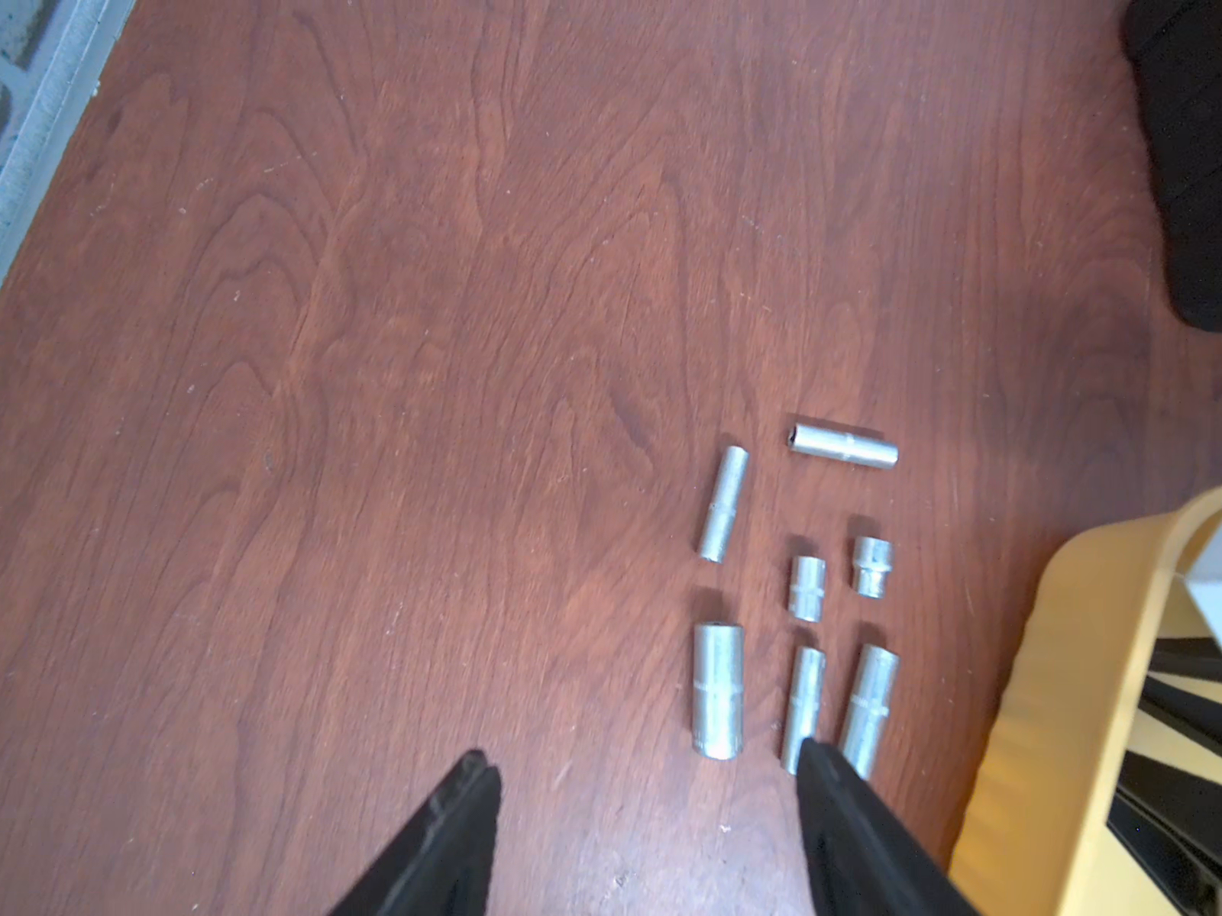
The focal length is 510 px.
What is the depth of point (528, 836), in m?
0.202
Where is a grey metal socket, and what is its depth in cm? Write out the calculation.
Pixel: (733, 462)
Endpoints: (710, 560), (738, 446)
Span in pixels = √((738 - 710)² + (560 - 446)²) = 117 px
Real span ≈ 4.8 cm
Depth = focal length × real span / span in pixels = 510 × 4.8 / 117 = 20.9 cm
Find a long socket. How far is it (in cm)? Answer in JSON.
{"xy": [809, 659], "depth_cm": 21.2}
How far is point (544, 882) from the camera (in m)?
0.200
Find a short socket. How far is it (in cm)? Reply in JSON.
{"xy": [871, 551], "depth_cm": 21.7}
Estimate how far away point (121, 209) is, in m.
0.233
